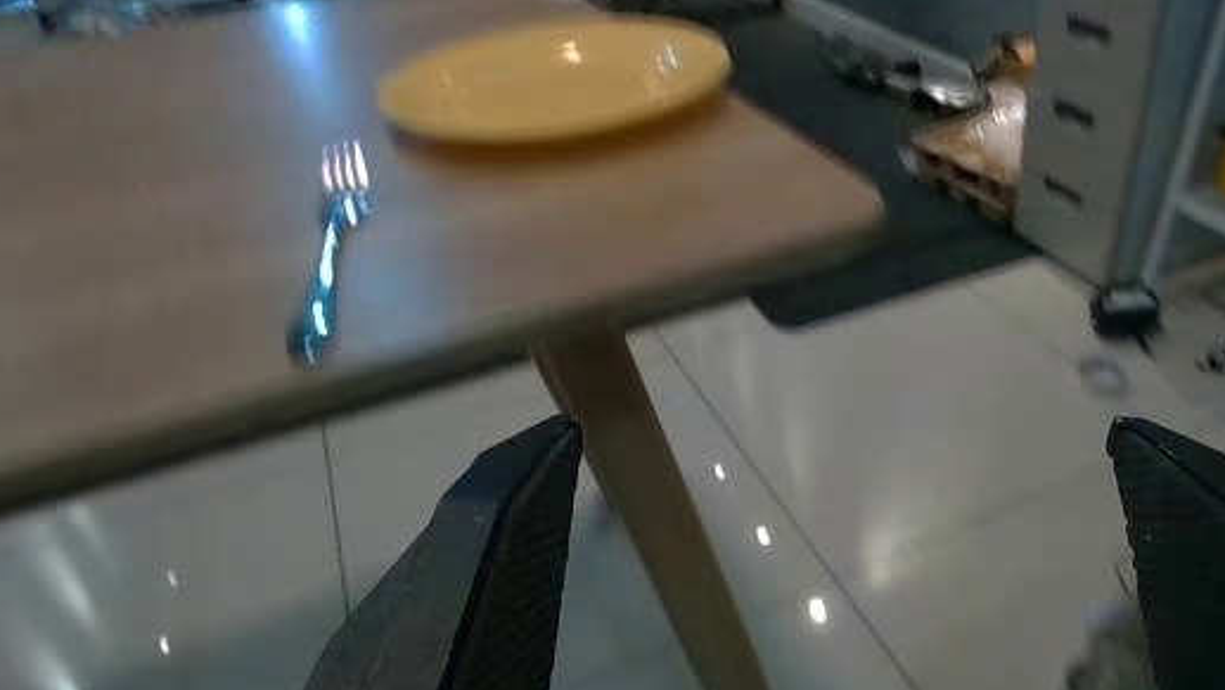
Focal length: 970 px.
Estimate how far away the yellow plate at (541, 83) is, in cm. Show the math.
Real span ~ 21.1 cm
Endpoints: (382, 110), (725, 53)
Apparent span = sqrt((725 - 382)**2 + (110 - 53)**2) = 348 px
Depth = focal length * real span / apparent span = 970 * 21.1 / 348 = 58.8 cm
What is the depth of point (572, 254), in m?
0.431
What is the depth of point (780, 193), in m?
0.468
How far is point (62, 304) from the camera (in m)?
0.435
